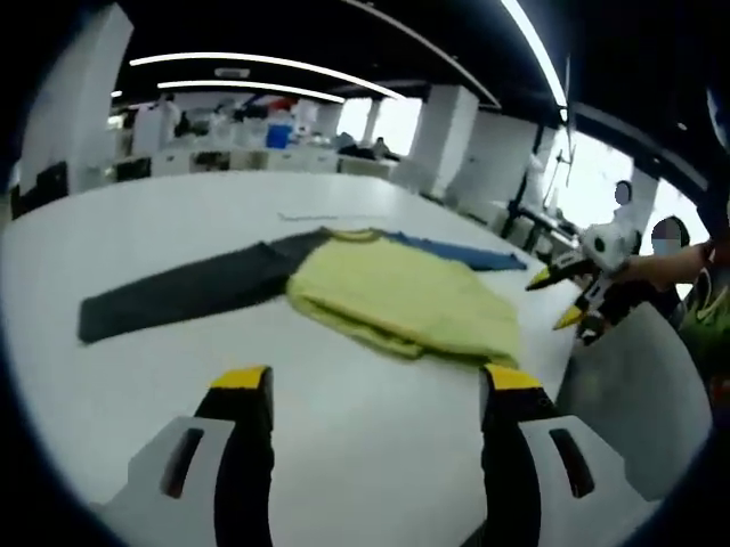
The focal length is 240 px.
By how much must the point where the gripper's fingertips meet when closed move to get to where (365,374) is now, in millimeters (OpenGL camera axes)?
(-6, -49, -90)

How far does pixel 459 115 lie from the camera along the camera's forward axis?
3.464 meters

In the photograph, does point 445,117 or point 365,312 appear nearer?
point 365,312

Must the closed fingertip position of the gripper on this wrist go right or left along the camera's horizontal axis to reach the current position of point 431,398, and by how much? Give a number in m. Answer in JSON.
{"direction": "right", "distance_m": 0.057}

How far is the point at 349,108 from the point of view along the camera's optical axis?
18.377 feet

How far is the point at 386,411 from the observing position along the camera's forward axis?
0.596ft

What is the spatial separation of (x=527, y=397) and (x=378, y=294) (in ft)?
0.843

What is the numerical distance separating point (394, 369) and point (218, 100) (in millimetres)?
7096

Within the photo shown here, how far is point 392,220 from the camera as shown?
0.660 m

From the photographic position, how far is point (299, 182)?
85.1cm

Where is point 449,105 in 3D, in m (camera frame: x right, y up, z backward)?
(1.330, 2.883, -3.389)

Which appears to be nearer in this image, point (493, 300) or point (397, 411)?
point (397, 411)

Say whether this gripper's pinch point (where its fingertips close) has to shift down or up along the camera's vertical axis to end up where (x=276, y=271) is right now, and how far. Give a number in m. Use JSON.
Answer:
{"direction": "up", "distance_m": 0.047}

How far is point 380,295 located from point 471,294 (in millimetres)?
172

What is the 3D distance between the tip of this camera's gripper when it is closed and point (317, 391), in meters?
0.094

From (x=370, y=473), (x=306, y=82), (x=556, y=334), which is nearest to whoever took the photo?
(x=370, y=473)

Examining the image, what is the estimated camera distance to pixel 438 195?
13.107 feet

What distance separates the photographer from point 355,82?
4.311m

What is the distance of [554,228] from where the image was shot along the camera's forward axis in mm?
732

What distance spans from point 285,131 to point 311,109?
4233mm

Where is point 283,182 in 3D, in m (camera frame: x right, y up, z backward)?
(-0.332, 0.316, -0.802)

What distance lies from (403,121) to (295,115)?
2733 mm

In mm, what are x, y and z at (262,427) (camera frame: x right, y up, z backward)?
(-42, -59, -69)

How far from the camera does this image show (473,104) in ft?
11.516

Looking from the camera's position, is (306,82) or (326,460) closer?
(326,460)

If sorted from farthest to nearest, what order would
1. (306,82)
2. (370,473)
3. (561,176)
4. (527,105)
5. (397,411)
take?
(306,82)
(527,105)
(561,176)
(397,411)
(370,473)

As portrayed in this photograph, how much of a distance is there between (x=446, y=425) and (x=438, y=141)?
4430mm
